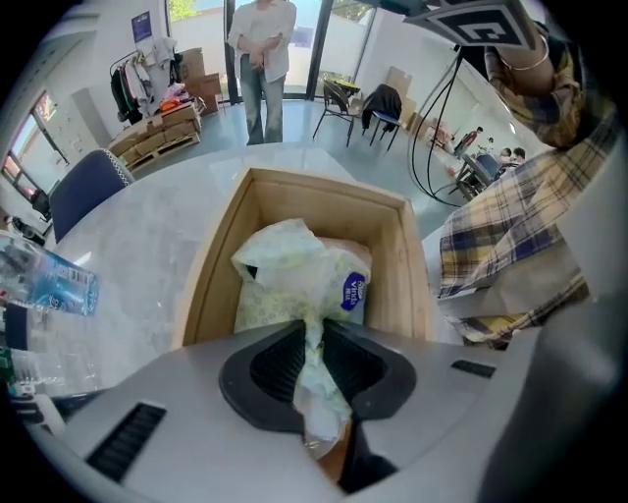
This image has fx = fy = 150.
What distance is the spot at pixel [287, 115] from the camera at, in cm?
Approximately 185.7 centimeters.

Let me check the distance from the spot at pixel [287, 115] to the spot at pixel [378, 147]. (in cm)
roughly 149.8 centimeters

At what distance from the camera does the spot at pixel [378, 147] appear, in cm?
The camera is 182.9 centimeters from the spot at pixel [378, 147].

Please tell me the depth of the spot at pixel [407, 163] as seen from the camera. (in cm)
184.5 centimeters.

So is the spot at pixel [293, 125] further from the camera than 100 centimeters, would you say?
Yes

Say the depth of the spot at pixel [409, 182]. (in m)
Approximately 1.635 meters.

